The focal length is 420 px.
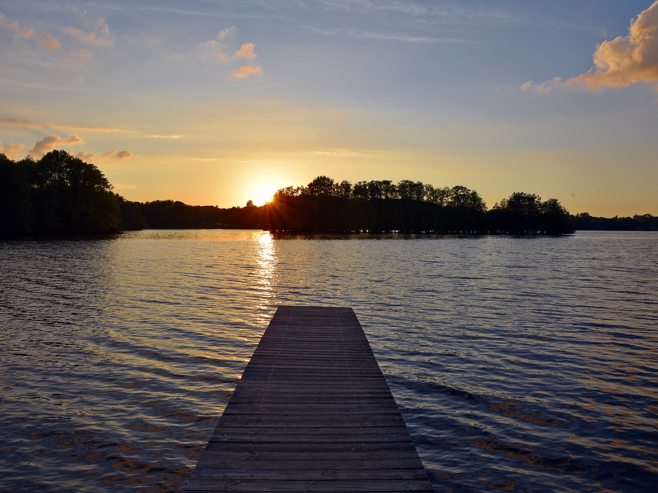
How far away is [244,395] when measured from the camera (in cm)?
900

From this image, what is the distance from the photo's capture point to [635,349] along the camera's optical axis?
52.4 feet

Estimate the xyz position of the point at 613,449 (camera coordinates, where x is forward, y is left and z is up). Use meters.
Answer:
(8.65, -5.83, -4.17)

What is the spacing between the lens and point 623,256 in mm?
71697

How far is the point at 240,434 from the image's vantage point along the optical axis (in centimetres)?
730

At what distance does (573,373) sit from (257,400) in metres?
10.2

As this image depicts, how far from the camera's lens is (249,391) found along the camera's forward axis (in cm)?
923

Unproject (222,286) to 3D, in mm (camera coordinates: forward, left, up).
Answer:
(31929, 8031, -3070)

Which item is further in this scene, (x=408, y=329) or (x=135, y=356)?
(x=408, y=329)

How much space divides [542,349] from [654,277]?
110 feet

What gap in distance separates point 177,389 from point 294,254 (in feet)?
184

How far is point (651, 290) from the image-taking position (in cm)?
3177

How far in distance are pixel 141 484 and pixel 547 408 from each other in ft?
30.3

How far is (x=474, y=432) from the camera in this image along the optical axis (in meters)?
9.19

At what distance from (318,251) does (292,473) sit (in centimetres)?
6886

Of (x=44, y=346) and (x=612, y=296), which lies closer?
(x=44, y=346)

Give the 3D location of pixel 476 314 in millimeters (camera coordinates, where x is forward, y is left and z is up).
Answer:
(22350, -7800, -3601)

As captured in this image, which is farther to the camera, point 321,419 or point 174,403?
point 174,403

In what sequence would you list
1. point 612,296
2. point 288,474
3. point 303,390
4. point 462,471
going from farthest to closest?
point 612,296
point 303,390
point 462,471
point 288,474

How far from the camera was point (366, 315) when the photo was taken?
21793 mm

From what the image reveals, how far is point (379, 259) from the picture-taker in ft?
194

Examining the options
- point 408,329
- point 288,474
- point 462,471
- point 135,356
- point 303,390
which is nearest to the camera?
point 288,474

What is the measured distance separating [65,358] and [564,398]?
15303mm
